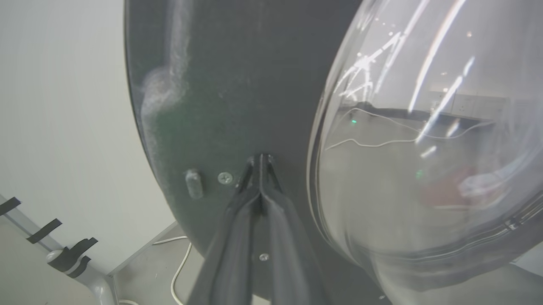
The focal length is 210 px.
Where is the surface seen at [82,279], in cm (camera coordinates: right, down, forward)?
(-56.0, 40.3, 58.7)

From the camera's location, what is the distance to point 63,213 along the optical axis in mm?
536

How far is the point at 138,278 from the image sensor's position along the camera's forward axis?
748 millimetres

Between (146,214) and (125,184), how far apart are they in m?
0.16

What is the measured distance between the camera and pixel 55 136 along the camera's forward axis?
1.530 ft

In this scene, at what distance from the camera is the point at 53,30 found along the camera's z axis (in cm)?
38.7

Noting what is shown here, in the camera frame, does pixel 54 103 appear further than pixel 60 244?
No

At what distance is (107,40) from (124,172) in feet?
1.17

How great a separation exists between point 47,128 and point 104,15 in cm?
28.7

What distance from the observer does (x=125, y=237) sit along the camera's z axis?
27.34 inches

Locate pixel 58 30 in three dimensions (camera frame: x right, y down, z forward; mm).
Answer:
(-423, -232, 391)

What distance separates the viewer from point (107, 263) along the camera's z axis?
669mm

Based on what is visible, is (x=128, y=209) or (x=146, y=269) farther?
(x=146, y=269)

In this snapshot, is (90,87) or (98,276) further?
(98,276)

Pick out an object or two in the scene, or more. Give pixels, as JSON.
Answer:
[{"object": "white cable", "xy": [180, 267]}, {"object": "glass bowl", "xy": [424, 148]}]

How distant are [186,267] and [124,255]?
0.729 feet

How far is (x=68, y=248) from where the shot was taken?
1.871 ft

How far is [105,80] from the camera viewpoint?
46.6 centimetres
